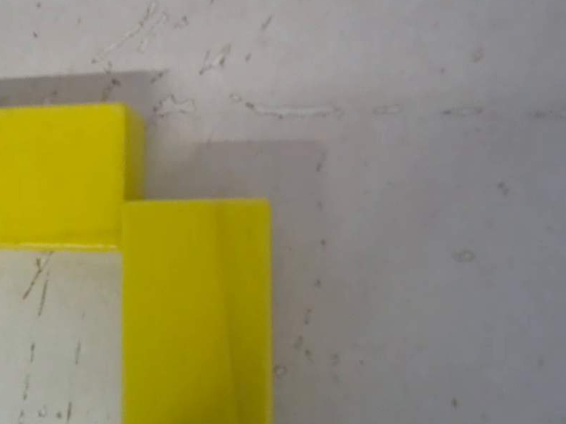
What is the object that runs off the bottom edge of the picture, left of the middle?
It is a yellow rectangular block.
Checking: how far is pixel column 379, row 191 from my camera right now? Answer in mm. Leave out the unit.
110
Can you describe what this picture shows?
Two bright yellow blocks sit close together at the left of the picture, meeting near a corner and running out of view. They are on a pale grey surface with scratches and small marks, and soft shadows fall beside them.
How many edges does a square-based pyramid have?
Eight edges
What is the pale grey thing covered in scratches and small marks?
A flat, worn surface
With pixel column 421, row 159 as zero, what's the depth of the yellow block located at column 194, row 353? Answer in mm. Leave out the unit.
-29
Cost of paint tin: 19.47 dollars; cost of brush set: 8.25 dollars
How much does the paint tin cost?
The paint tin costs 19.47 dollars.
